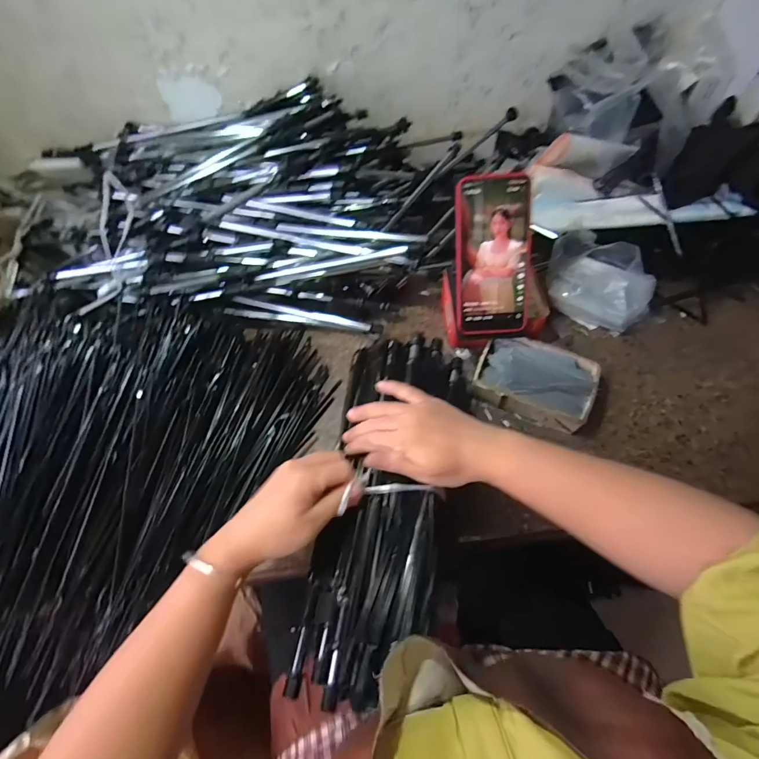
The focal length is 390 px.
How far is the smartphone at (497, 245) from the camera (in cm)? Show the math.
Edge pixels: (492, 173), (492, 336)
Actual size across the line of sight ≈ 17.6 cm
Apparent size = 336 - 173 = 163 px
Distance = focal length × actual size / apparent size = 390 × 17.6 / 163 = 42.1 cm
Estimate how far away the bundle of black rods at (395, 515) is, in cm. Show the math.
Edge pixels: (422, 335), (346, 702)
Actual size across the line of sight ≈ 36.2 cm
Apparent size = √((422 - 346)² + (702 - 335)²) = 375 px
Distance = focal length × actual size / apparent size = 390 × 36.2 / 375 = 37.6 cm
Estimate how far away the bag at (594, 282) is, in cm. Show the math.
Edge pixels: (548, 266), (653, 297)
Actual size across the line of sight ≈ 14.1 cm
Apparent size = √((653 - 548)² + (297 - 266)²) = 109 px
Distance = focal length × actual size / apparent size = 390 × 14.1 / 109 = 50.4 cm
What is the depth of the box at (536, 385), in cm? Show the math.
Edge pixels: (477, 362), (594, 401)
Actual size across the line of sight ≈ 14.5 cm
Apparent size = √((594 - 477)² + (401 - 362)²) = 123 px
Distance = focal length × actual size / apparent size = 390 × 14.5 / 123 = 46.0 cm
